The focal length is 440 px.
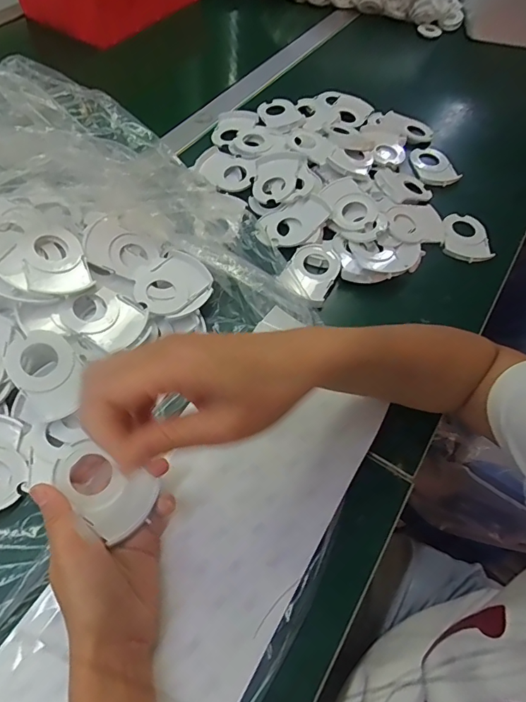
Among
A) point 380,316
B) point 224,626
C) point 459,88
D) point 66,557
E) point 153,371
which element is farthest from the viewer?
point 459,88

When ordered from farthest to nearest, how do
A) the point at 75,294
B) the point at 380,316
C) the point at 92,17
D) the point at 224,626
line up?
the point at 92,17
the point at 380,316
the point at 75,294
the point at 224,626

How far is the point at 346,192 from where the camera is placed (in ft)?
1.728

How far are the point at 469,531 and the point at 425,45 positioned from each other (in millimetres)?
871

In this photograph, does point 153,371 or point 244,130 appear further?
point 244,130

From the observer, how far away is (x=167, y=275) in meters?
0.462

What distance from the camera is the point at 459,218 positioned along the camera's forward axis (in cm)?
56.1

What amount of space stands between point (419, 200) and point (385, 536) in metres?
0.406

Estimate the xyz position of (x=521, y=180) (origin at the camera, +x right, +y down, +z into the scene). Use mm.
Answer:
(406, -268, 697)

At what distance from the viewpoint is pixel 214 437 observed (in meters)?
0.227

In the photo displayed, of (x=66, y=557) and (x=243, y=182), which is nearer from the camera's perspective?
(x=66, y=557)

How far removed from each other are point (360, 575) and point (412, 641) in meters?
0.089

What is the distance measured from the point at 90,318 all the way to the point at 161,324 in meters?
0.067

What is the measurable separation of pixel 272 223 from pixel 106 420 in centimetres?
37.3

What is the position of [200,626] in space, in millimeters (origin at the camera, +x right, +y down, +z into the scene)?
(-45, 199, 319)

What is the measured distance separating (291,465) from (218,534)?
81 millimetres

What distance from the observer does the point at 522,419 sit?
322 mm

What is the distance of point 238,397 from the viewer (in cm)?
22.3

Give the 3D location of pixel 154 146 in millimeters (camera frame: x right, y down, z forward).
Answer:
(-122, -229, 495)

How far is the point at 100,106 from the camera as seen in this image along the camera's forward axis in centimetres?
48.8

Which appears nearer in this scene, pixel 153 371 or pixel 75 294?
pixel 153 371

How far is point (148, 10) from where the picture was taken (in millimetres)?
750

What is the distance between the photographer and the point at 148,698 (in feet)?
0.920
